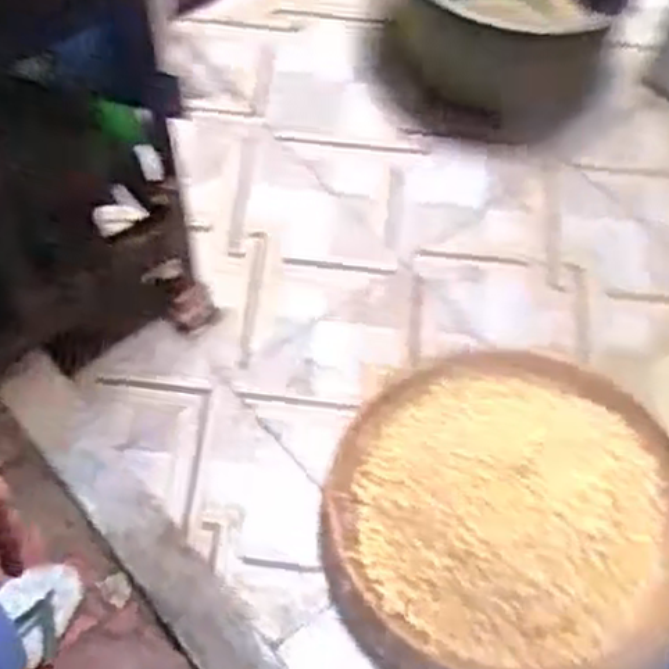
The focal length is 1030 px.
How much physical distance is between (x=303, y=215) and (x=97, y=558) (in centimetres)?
78.2

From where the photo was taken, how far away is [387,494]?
1.564 meters

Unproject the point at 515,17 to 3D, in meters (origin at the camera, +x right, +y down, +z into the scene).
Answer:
(0.372, -0.655, 2.179)

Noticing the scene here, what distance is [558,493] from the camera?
1.502 meters

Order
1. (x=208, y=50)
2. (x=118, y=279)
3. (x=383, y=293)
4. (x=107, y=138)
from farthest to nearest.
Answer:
(x=208, y=50) > (x=383, y=293) > (x=118, y=279) > (x=107, y=138)

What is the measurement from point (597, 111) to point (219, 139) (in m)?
0.760

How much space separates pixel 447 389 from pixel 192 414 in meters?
0.420

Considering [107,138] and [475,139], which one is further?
[475,139]

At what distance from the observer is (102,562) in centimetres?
138.2

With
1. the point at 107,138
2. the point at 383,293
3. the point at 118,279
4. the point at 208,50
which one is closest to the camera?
the point at 107,138

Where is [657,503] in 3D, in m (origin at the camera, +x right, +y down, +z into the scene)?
(0.497, 0.262, 1.616)

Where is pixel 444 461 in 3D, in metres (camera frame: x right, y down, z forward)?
(0.166, 0.193, 1.565)

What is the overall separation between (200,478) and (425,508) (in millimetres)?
358

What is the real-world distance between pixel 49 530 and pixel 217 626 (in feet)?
0.883

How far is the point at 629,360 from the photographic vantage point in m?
1.807

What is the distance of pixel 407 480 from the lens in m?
1.561

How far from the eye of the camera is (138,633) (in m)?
1.349

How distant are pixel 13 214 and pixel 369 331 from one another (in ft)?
2.065

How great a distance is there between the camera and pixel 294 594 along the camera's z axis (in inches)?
60.18

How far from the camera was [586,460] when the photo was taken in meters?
1.540

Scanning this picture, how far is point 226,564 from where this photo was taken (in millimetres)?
1536

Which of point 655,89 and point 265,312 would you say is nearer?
point 265,312
